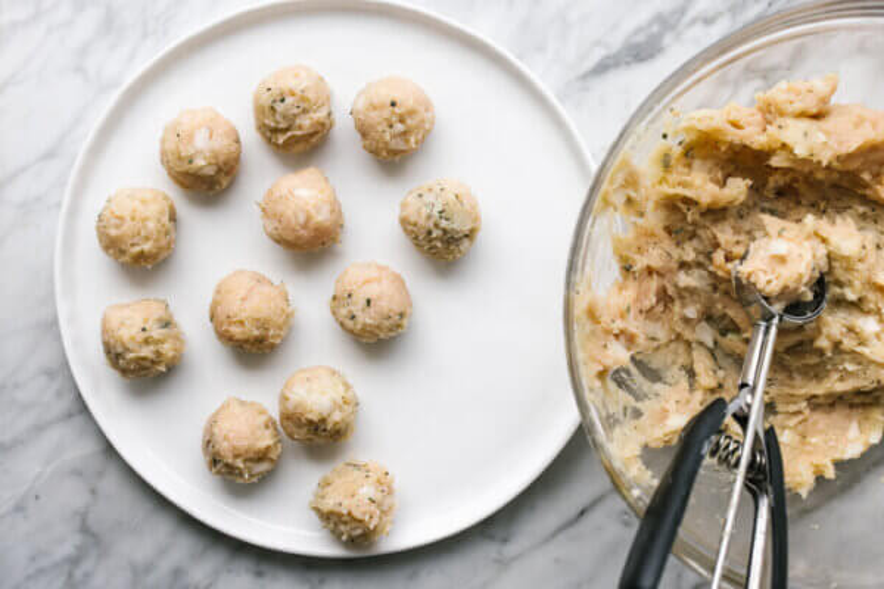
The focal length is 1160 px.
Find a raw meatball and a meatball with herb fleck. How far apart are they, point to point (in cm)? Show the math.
Raw meatball: at (201, 150), depth ~ 51.5 cm
Meatball with herb fleck: at (240, 441), depth ~ 52.1 cm
Gap in the image plane ~ 13.0 cm
Depth gap = 52.1 - 51.5 = 0.6 cm
Total distance = sqrt(gap in the image plane**2 + depth gap**2) = sqrt(13.0**2 + 0.6**2) = 13.0 cm
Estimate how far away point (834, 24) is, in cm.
46.5
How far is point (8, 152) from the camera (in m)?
0.55
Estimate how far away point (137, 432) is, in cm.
54.4
